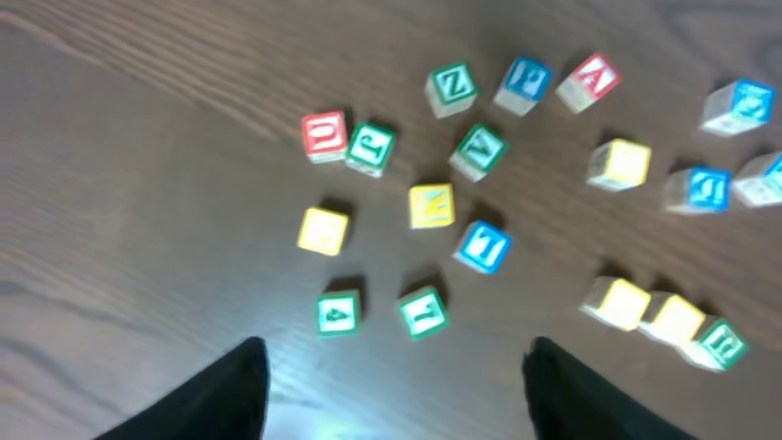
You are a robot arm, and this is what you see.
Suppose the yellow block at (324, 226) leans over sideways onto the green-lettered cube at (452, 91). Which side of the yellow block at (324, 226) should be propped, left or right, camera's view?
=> Right.
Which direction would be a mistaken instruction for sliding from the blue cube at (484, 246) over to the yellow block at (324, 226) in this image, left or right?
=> Right.
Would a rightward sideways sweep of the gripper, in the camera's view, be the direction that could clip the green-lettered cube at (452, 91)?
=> Yes.
